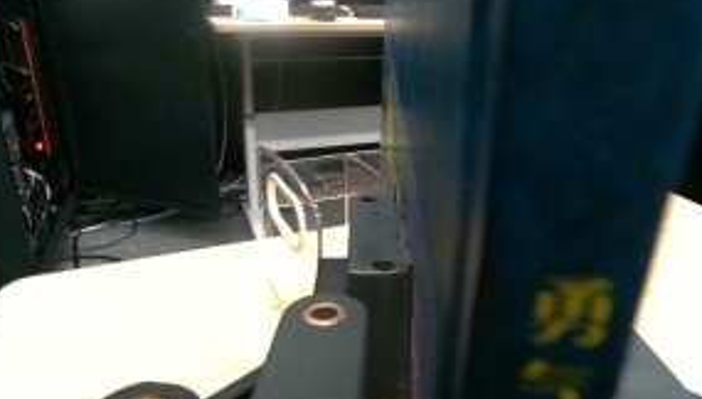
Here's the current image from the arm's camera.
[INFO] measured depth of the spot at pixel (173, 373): 0.40 metres
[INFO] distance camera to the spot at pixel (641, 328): 0.45 metres
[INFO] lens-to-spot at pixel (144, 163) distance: 1.84 metres
